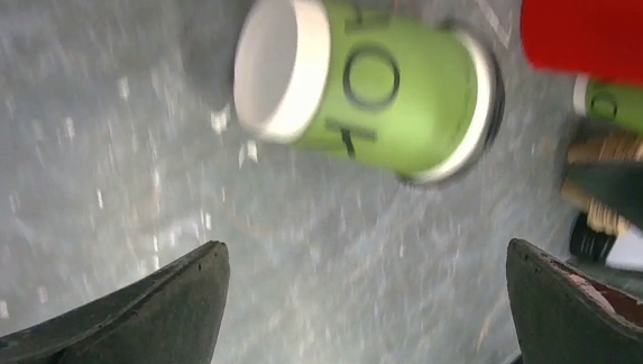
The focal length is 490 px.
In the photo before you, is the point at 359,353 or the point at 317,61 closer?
the point at 317,61

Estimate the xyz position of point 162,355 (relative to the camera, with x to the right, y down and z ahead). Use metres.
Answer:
(-0.033, 0.036, 0.104)

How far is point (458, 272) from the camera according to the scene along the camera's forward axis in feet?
1.400

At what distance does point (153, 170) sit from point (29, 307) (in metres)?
0.074

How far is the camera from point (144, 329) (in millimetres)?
96

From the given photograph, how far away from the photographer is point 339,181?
11.93 inches

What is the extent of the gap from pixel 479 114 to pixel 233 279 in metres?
0.158

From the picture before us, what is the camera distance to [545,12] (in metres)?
0.365

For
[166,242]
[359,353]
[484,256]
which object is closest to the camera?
[166,242]

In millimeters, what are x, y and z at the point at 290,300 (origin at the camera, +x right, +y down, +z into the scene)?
(-19, 74, 305)

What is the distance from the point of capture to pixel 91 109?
0.676 feet

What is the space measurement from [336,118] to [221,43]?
0.071 m

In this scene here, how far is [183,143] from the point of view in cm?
23.4

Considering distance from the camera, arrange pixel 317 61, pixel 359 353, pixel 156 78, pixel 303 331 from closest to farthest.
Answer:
pixel 317 61, pixel 156 78, pixel 303 331, pixel 359 353

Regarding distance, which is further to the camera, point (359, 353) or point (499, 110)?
point (359, 353)

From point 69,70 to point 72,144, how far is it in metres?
0.029

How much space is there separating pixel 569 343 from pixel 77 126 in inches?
7.58

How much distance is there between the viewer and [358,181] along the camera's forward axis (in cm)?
31.4

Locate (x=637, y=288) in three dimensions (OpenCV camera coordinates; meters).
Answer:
(0.133, 0.045, 0.190)

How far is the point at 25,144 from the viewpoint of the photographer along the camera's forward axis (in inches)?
7.69

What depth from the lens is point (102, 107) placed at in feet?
0.682

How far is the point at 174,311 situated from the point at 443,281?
34.1 centimetres
